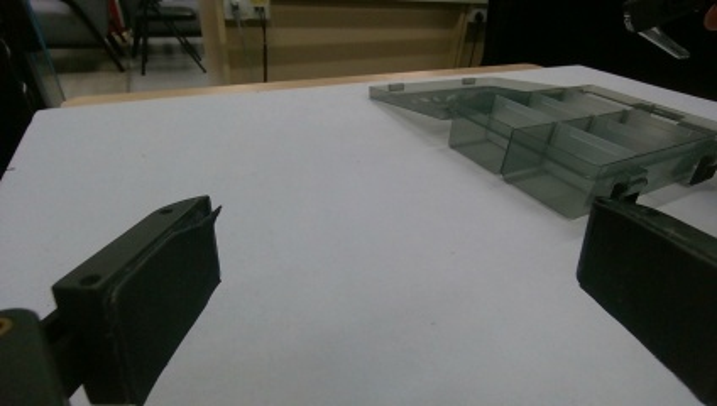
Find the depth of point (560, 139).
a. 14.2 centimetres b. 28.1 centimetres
b.
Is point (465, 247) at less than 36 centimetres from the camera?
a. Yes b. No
a.
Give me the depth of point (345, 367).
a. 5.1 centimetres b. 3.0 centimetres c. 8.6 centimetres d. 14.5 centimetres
d.
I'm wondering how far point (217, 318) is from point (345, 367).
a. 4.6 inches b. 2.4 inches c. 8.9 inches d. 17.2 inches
b.
